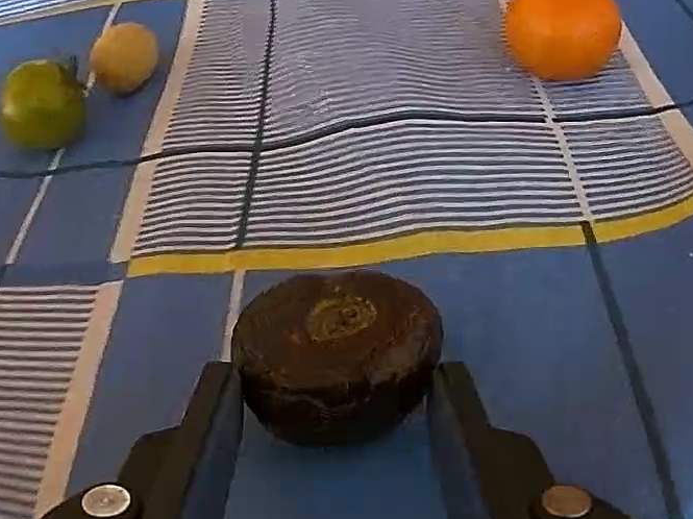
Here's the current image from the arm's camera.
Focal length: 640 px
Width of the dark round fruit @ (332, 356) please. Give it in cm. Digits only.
3.9

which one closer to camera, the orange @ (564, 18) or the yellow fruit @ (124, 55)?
orange

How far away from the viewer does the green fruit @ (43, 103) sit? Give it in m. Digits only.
0.201

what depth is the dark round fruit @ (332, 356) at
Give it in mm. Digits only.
114

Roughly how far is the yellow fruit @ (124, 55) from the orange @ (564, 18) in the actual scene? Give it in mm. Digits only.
158

